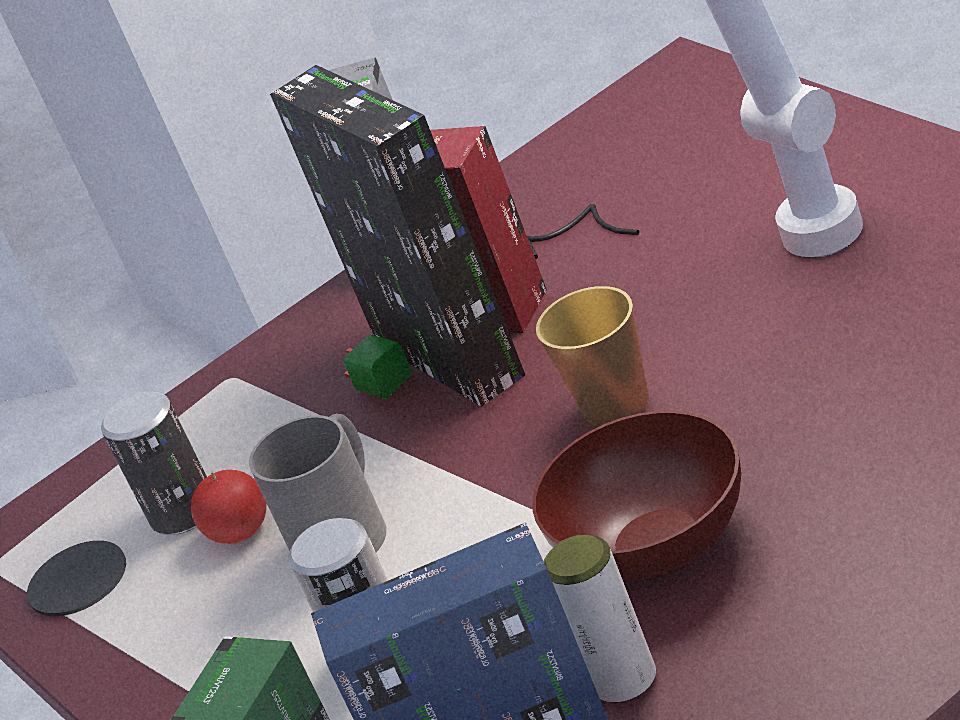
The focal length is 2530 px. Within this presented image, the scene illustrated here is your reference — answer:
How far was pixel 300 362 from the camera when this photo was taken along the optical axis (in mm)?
2467

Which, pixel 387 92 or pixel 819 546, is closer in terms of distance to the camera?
pixel 819 546

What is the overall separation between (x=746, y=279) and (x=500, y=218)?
0.234 m

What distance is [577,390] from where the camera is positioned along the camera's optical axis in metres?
2.206

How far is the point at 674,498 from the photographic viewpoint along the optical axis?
2107 millimetres

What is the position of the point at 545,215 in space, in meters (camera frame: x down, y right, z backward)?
(-0.145, 0.066, -2.538)

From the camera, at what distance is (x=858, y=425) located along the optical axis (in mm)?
2119

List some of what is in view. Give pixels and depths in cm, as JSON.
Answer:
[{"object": "can", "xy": [155, 459], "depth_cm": 224.9}, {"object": "coaster", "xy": [76, 578], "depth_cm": 229.1}]

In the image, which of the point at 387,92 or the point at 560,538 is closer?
the point at 560,538

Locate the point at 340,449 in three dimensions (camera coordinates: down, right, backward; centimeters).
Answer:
(7.5, -11.8, -213.5)

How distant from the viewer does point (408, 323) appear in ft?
7.682

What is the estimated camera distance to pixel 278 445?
2192mm

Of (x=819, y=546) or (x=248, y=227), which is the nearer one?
(x=819, y=546)

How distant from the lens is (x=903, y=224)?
2.329 m

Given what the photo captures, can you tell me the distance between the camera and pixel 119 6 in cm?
323.8

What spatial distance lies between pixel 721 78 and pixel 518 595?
1020mm

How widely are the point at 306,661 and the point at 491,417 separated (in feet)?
1.039

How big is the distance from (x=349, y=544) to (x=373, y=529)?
178 millimetres
